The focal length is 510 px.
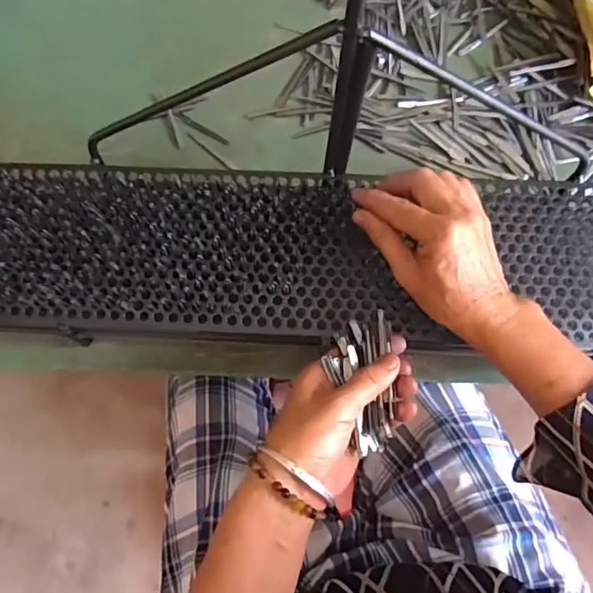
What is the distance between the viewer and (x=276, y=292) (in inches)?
16.07

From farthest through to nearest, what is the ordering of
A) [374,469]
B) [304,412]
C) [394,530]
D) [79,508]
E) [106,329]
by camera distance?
[79,508], [374,469], [394,530], [106,329], [304,412]

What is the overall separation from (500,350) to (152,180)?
0.305m

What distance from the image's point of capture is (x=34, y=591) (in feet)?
3.237

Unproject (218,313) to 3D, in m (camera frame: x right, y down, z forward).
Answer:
(-0.062, 0.013, 0.405)

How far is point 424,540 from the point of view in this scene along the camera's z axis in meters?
0.449

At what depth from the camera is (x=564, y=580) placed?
0.448 metres

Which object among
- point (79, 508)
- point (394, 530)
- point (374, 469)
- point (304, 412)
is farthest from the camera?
point (79, 508)

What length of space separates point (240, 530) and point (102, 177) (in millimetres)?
301

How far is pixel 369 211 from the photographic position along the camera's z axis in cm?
37.5

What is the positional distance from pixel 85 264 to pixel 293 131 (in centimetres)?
24.9

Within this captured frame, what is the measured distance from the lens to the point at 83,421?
105.3 centimetres

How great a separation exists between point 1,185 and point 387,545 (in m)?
0.462

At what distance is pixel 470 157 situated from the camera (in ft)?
1.697

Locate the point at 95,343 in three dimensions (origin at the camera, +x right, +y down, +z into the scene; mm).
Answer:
(-186, 43, 466)

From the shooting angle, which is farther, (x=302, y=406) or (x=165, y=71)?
(x=165, y=71)

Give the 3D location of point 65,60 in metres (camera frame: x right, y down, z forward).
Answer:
(-0.256, -0.263, 0.553)

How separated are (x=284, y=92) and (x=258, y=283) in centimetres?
24.2

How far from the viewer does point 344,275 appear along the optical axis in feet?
1.355

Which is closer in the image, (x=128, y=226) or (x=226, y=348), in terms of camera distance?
(x=128, y=226)

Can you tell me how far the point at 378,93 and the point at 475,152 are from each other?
11.8 centimetres

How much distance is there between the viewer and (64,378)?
3.472 ft

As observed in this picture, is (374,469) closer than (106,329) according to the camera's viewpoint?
No
